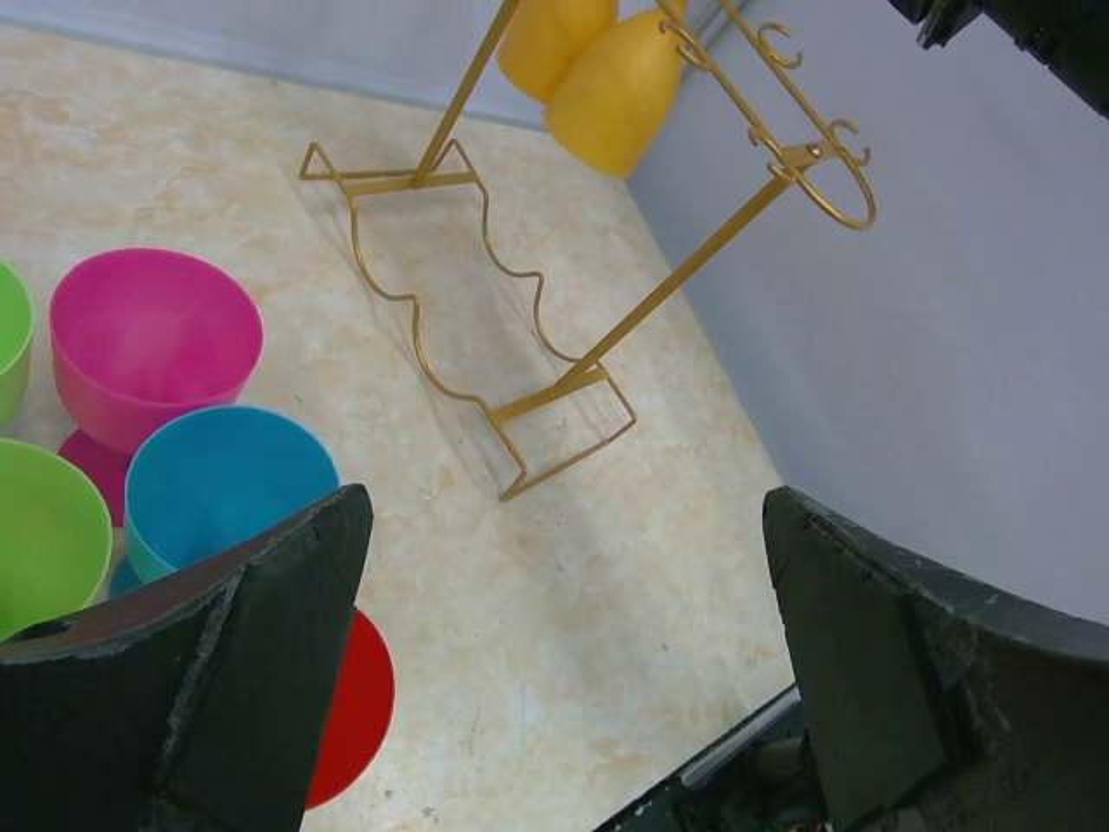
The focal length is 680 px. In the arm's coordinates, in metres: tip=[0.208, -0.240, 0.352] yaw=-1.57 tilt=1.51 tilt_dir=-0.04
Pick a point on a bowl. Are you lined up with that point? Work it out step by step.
Bowl: at (156, 333)
Where the gripper would land, going straight down: (245, 746)
Offset right in the picture ≈ -0.115 m
Offset up in the picture ≈ 0.167 m
Picture right, in the arm's axes = (cos(yaw), sin(yaw)) = (cos(-1.57), sin(-1.57)) = (0.001, -1.000)
Picture up, in the arm's axes = (-sin(yaw), cos(yaw)) = (1.000, 0.001)
Move = offset right × picture right + offset up × picture up = -0.115 × (0.001, -1.000) + 0.167 × (1.000, 0.001) = (0.167, 0.115) m
Target = tip + move = (0.208, -0.240) + (0.167, 0.115) = (0.375, -0.125) m
Distance to move = √(0.167² + 0.115²) = 0.203 m
Lined up (within 0.02 m)? 0.203 ≥ 0.02, so no
